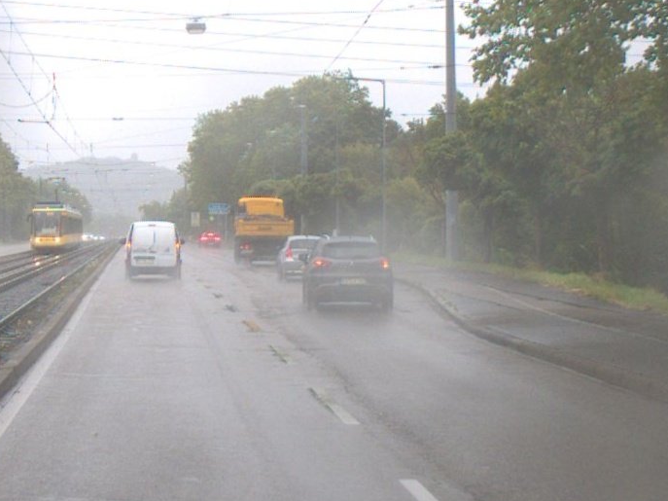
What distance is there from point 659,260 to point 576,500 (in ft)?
148

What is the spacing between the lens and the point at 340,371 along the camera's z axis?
64.3ft

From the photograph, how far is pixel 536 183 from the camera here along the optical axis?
46.0 meters

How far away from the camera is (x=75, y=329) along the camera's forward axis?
89.6 ft

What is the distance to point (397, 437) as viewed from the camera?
12825mm

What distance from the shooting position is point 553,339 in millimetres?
23127

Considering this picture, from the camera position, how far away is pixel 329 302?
99.6ft

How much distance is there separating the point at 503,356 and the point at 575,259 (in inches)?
1121

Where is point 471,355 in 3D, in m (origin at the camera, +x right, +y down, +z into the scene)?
(1.91, 1.41, 22.39)

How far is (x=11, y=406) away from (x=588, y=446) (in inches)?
212

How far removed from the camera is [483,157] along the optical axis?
45.9m

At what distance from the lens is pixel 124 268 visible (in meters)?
47.5

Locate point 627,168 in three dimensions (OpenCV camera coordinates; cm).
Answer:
(614, -164, 3354)

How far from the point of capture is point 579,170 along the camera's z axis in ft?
119

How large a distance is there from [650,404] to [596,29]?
8.52 m

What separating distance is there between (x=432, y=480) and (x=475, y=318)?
761 inches

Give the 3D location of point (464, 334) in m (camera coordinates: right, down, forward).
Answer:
(2.21, 1.36, 27.15)
